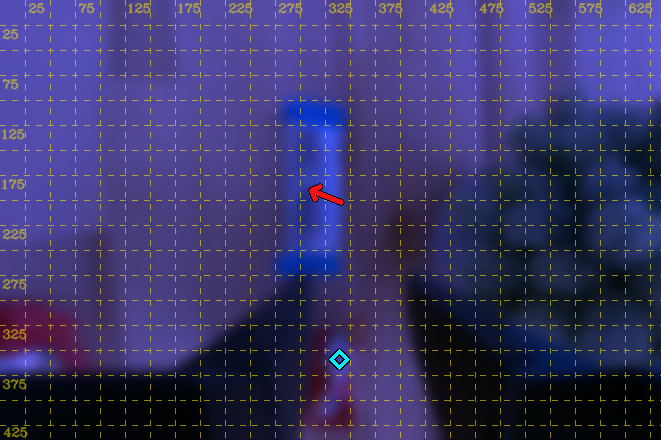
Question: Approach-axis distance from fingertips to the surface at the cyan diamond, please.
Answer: about 2.8 inches

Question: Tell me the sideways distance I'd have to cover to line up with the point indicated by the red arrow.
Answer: left 0.8 inches

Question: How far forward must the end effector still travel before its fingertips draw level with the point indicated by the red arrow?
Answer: about 3.9 inches

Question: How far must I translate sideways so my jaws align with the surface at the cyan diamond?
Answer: left 0.2 inches

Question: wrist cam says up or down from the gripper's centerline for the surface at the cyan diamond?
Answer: down

